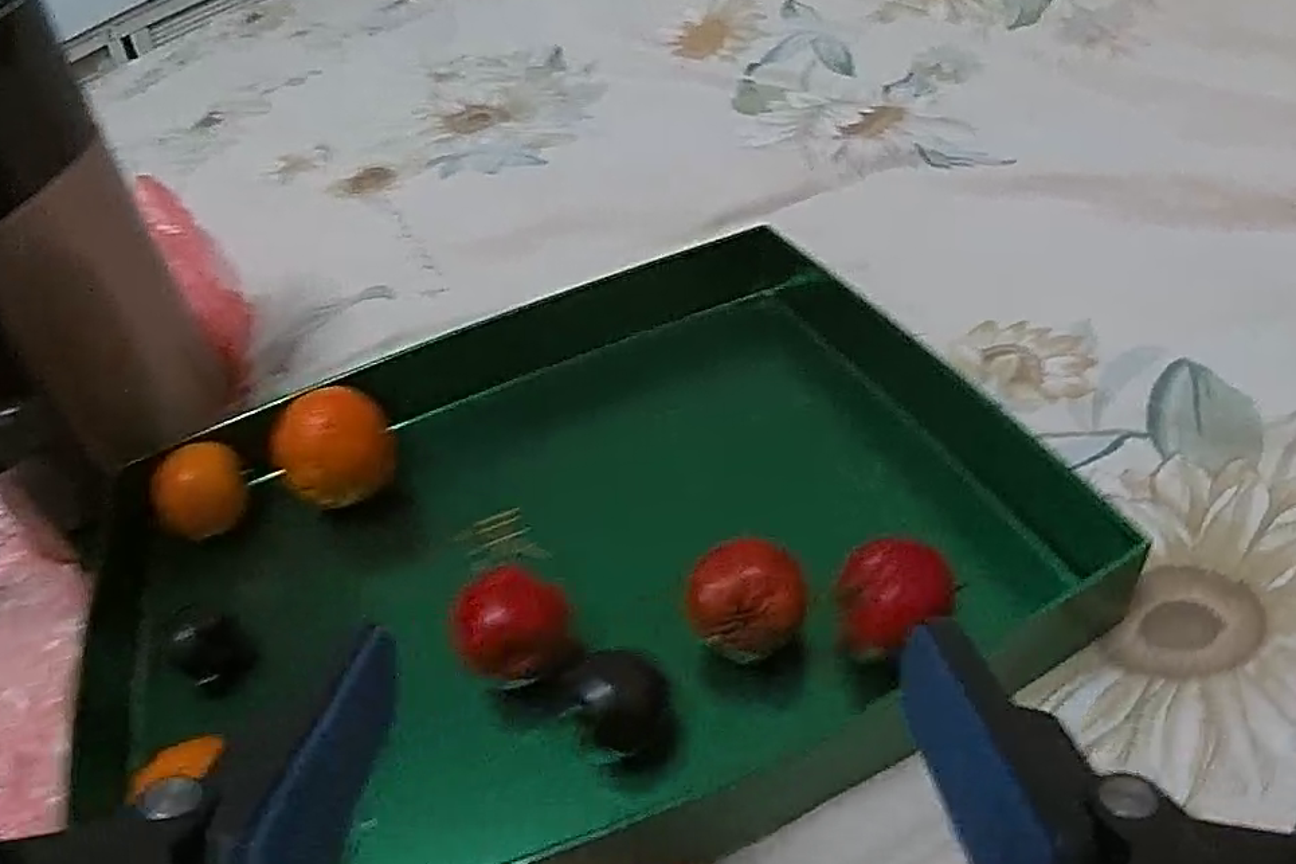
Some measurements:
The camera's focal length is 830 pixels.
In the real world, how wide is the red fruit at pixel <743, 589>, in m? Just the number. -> 0.031
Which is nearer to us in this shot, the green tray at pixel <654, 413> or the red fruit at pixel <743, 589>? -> red fruit
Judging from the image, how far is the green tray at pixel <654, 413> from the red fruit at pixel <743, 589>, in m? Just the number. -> 0.115
